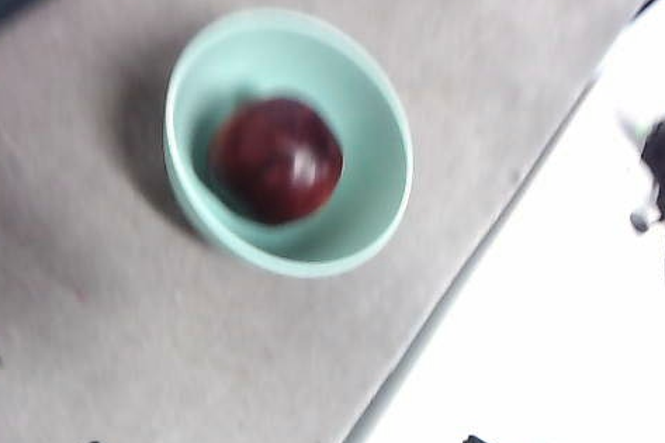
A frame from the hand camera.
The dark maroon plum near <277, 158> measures 5.7 centimeters across.
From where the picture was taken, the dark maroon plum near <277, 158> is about 27.9 centimeters away.
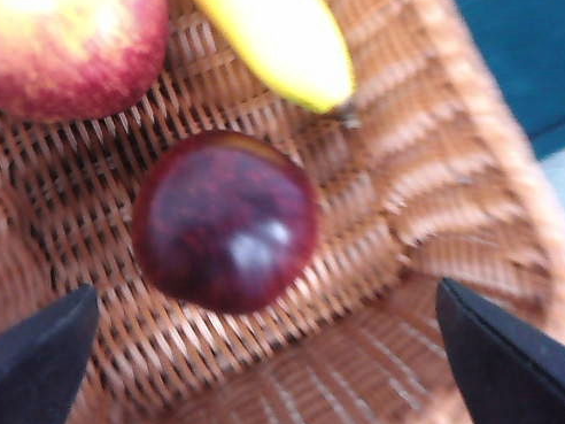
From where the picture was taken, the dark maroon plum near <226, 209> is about 15.2 centimeters away.
